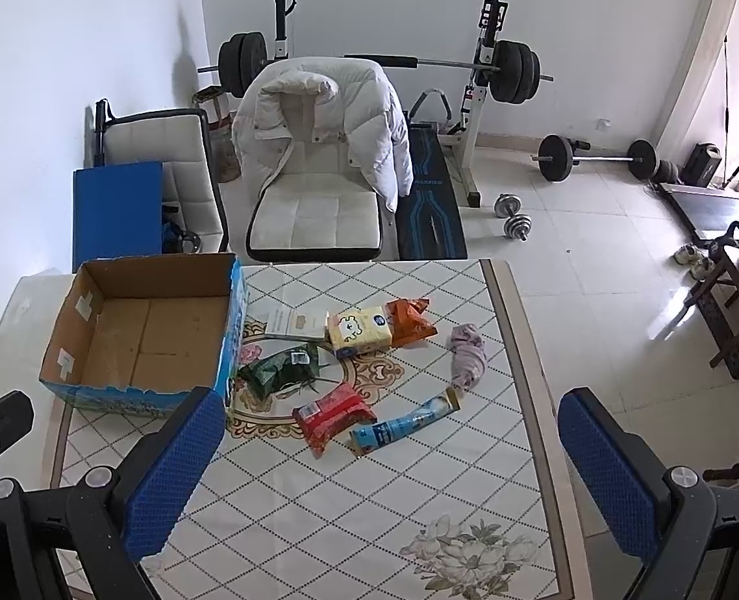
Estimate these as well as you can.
1. Let me know the depth of the mauve cloth at <467, 354>.
60.4cm
2. Farther one, the blue tube packet at <404, 423> or the orange packet at <408, 322>?
the orange packet
3. Camera-wise, the point at <170, 175> or the point at <404, 375>, which is closer?
the point at <404, 375>
4. Depth to the white booklet at <294, 322>, please.
65.4cm
5. Give the 3D distance separating the yellow tissue pack at <359, 332> and the blue tube packet at <404, 423>.
15.6cm
6. Depth reading at the point at <528, 123>?
215.0cm
7. How far into the scene is the empty cardboard box at <148, 328>, counting from the camera?
64.1cm
8. From where the camera stands, is the red packet at <333, 413> or the point at <656, 384> closer?
the red packet at <333, 413>
